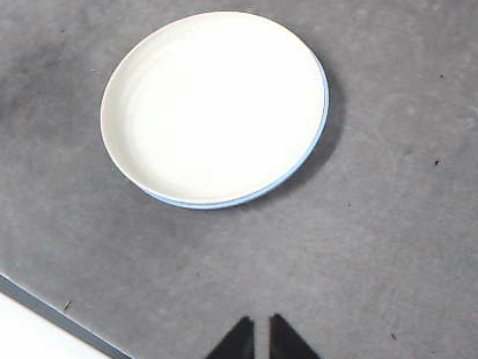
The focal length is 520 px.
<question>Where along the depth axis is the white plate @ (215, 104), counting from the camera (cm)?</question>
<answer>~48.7cm</answer>
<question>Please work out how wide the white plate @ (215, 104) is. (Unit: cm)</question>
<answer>~19.7cm</answer>
